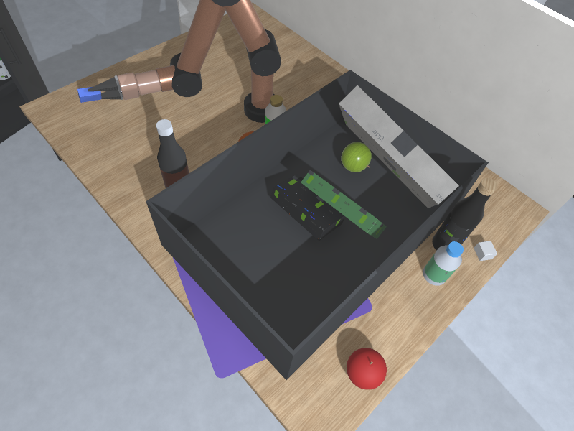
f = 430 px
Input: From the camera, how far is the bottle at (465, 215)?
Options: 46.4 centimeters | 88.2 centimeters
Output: 88.2 centimeters
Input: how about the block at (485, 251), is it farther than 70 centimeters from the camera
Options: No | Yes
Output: Yes
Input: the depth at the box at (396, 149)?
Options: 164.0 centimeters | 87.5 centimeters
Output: 87.5 centimeters
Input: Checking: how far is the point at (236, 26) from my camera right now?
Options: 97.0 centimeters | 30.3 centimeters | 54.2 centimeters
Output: 97.0 centimeters
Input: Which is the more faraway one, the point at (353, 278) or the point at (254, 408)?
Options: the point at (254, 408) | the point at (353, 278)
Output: the point at (254, 408)
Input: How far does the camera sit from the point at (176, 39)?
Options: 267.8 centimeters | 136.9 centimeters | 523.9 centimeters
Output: 136.9 centimeters
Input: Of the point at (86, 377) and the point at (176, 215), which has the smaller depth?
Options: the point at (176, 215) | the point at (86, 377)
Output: the point at (176, 215)
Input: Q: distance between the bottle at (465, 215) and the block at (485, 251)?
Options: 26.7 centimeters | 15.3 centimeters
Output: 15.3 centimeters
